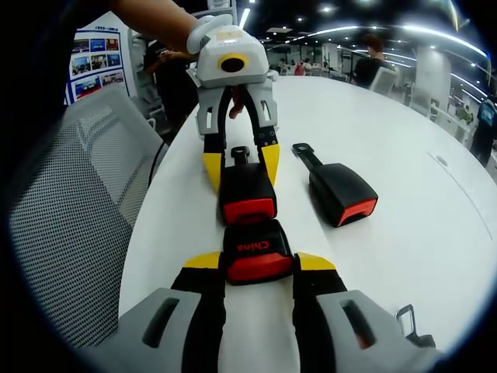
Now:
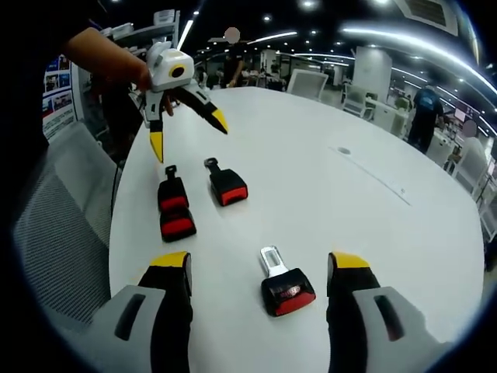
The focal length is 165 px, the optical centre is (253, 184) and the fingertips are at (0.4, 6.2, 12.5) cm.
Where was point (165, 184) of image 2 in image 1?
[231, 171]
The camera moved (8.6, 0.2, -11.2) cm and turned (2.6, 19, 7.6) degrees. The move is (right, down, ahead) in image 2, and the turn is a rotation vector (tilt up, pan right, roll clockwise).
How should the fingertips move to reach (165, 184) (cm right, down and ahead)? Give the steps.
Same point in image 1: (231, 171)
Lens distortion: too large to triangulate
Depth ≈ 27.5 cm
Right of the camera ≈ -16.2 cm
Down from the camera ≈ 0.0 cm
Offset = (right, down, depth) − fingertips = (-16.2, 0.0, 27.5) − (0.4, 6.2, 12.5) = (-16.6, -6.2, 15.0) cm
Between the fingers? no
